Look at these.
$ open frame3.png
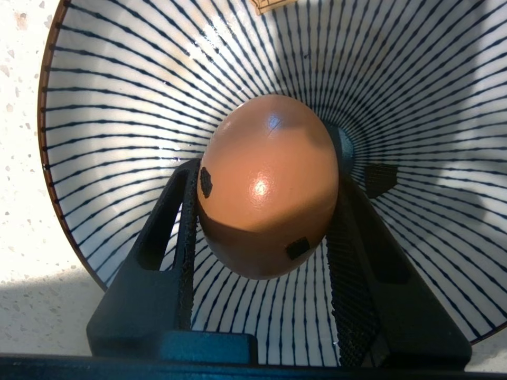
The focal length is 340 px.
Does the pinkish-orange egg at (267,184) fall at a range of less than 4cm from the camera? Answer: No
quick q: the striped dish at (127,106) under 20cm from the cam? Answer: Yes
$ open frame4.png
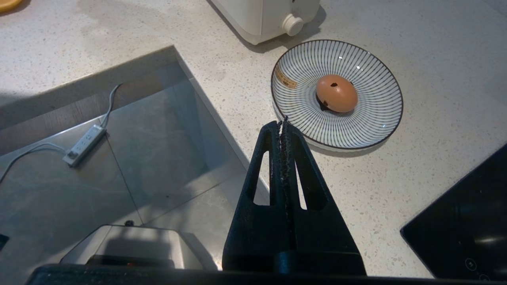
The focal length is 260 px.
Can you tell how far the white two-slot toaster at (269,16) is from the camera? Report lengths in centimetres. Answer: 34cm
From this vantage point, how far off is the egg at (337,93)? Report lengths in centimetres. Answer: 32cm
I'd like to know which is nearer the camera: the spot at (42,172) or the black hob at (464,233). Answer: The black hob at (464,233)
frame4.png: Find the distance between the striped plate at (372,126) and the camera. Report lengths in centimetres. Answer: 35cm
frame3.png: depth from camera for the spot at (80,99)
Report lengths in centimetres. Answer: 11cm
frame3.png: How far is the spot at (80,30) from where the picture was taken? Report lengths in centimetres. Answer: 9cm
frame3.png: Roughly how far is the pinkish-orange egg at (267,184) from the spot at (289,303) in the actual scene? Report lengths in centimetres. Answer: 9cm
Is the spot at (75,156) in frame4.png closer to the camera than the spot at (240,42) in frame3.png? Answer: No
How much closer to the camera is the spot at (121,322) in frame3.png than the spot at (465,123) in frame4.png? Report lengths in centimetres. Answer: 32cm
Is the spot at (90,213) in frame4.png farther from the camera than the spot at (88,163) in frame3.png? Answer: Yes
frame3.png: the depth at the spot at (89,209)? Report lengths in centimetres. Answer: 12cm
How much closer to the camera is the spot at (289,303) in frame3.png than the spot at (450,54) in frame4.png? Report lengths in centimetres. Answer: 29cm
